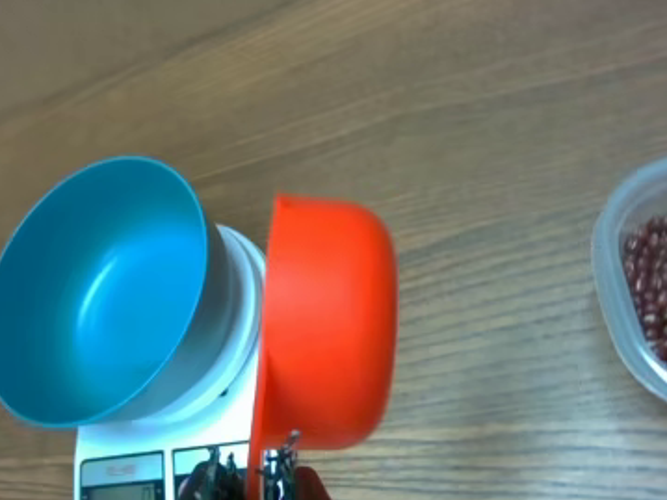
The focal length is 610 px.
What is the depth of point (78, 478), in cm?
40.1
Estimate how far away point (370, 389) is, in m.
0.109
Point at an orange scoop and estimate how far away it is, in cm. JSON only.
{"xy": [327, 344], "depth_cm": 10.6}
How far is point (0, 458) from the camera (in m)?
0.465
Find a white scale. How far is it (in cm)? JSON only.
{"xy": [138, 456], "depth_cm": 38.5}
